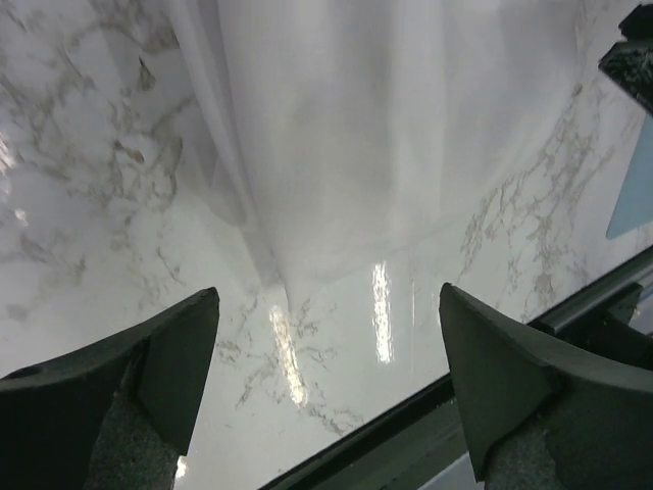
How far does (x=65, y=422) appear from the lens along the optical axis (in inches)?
2.52

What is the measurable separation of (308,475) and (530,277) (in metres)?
0.264

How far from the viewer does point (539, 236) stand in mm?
353

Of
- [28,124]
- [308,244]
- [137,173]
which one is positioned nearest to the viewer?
[28,124]

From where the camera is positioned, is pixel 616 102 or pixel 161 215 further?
pixel 616 102

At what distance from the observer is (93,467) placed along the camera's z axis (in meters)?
0.072

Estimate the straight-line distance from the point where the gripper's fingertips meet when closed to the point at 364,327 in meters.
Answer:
0.140

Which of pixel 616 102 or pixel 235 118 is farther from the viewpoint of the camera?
pixel 616 102

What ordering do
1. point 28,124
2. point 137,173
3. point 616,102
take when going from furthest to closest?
1. point 616,102
2. point 137,173
3. point 28,124

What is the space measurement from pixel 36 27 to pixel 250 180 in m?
0.094

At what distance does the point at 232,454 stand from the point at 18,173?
0.695ft

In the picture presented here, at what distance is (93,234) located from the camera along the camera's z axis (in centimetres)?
16.8

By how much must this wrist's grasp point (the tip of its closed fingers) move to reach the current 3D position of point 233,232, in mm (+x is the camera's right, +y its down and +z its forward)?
(-48, -26, 51)

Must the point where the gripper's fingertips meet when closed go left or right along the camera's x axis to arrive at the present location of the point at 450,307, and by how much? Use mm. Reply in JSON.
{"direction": "right", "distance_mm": 42}

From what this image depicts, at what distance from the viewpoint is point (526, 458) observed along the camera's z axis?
8.3 centimetres

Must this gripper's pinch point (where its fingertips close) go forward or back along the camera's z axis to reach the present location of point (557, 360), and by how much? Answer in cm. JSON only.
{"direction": "back", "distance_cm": 6.9}

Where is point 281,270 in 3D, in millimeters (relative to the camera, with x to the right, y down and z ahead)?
(-28, 13, 223)

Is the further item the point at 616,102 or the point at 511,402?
the point at 616,102

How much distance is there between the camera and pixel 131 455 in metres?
0.085

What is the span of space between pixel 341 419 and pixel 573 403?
0.893 feet

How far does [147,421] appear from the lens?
0.301 ft

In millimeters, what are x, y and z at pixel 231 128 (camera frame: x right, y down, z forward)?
(-45, -53, 178)

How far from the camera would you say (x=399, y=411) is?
1.168 feet

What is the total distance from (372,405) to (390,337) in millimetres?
69

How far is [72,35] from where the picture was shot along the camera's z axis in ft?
0.453

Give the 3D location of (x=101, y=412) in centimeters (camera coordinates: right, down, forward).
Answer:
(-4.3, 3.1, 7.4)

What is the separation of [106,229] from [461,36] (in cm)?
20.7
